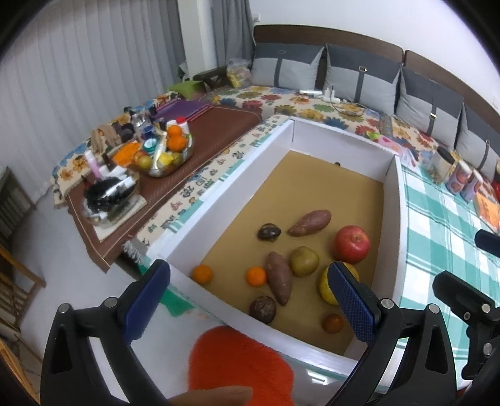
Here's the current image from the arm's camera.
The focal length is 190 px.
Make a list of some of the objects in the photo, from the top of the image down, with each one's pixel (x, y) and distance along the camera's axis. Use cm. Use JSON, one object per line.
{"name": "gray cushion", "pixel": [294, 66], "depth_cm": 111.5}
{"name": "gray cushion", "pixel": [370, 80], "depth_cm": 89.0}
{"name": "small orange fruit", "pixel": [173, 131], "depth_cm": 64.9}
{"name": "small orange fruit", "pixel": [177, 143], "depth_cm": 61.2}
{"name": "white shallow box", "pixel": [354, 153], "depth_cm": 43.4}
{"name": "yellow fruit", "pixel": [165, 159], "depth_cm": 56.8}
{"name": "yellow fruit", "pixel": [145, 162], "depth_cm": 56.3}
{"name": "purple sweet potato", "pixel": [315, 221], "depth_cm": 33.5}
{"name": "red apple", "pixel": [351, 245], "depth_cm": 27.3}
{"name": "purple sweet potato", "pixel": [279, 273], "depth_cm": 27.5}
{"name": "small orange fruit", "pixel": [202, 274], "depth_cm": 29.1}
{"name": "small orange fruit", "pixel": [255, 276], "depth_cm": 28.3}
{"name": "yellow fruit", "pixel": [326, 294], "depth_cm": 24.9}
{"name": "brown round fruit", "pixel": [263, 309], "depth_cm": 25.0}
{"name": "brown round fruit", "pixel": [333, 323], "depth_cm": 22.1}

